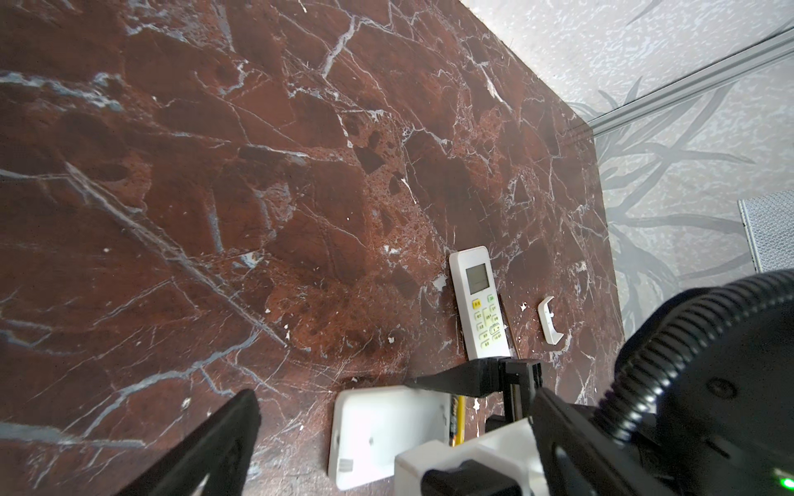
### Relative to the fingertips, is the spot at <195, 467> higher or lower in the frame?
lower

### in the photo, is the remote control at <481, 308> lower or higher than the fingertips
higher

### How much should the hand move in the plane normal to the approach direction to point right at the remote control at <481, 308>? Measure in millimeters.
right 91 millimeters / down 93 millimeters

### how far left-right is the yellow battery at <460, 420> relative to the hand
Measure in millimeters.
right 60 millimeters

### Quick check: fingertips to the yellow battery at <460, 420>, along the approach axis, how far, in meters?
0.094 meters

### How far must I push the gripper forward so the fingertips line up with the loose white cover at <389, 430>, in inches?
2.5 inches

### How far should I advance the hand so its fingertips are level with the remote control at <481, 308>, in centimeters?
16.8 centimeters

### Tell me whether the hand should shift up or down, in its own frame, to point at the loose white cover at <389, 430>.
down

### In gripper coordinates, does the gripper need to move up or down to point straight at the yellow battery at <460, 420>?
down

